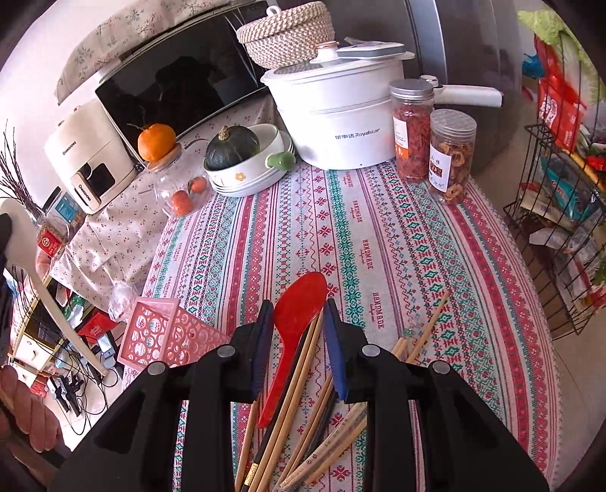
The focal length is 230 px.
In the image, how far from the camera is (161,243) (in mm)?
418

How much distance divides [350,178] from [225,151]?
0.210 metres

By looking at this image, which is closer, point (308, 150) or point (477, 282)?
point (477, 282)

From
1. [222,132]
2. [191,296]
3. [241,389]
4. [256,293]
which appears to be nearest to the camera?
[241,389]

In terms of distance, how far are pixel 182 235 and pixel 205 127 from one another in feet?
0.987

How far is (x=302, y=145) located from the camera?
35.5 centimetres

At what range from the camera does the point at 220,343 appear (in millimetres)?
237

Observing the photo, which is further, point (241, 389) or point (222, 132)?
point (222, 132)

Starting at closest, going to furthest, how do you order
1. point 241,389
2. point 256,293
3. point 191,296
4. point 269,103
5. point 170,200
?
1. point 241,389
2. point 256,293
3. point 191,296
4. point 170,200
5. point 269,103

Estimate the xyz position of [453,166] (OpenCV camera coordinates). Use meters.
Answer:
(0.182, -0.099, 0.218)

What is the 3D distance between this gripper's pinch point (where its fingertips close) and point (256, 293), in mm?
166

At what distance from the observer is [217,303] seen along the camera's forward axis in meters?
0.294

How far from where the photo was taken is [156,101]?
14.52 inches

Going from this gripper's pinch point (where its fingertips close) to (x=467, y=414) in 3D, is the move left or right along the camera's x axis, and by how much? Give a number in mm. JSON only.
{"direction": "right", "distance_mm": 51}

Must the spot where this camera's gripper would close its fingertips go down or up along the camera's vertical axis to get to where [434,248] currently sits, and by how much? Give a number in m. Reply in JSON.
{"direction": "up", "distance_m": 0.039}

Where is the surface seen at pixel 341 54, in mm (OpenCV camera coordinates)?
(59, -270, 233)

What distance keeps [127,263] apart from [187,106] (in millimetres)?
484

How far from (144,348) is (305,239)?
0.795 ft

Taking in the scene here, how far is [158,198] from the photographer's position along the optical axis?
40.5cm

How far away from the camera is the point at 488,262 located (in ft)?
0.669

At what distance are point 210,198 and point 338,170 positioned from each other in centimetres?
26.2

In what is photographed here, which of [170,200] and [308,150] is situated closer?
[308,150]

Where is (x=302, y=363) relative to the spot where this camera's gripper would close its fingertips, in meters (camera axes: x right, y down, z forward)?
(0.002, 0.076, 0.084)

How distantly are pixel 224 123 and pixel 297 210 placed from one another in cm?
37.3

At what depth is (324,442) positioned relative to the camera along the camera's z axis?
15.5 cm

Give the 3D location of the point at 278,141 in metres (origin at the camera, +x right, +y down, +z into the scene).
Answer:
(-0.034, -0.180, 0.357)

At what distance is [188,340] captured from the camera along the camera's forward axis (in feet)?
0.623
